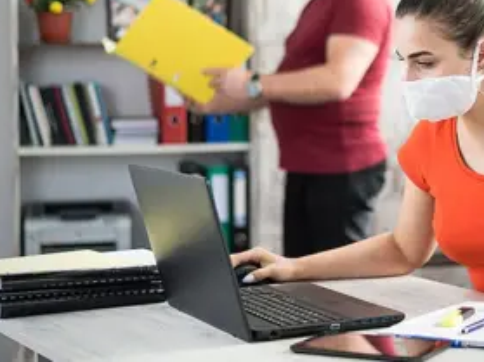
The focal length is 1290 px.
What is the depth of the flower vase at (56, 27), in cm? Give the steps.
Endpoints: (38, 27), (71, 27)
True span ~ 12.1 cm
Apparent span = 71 - 38 = 33 px
Distance = focal length * true span / apparent span = 1290 * 12.1 / 33 = 473.0 cm
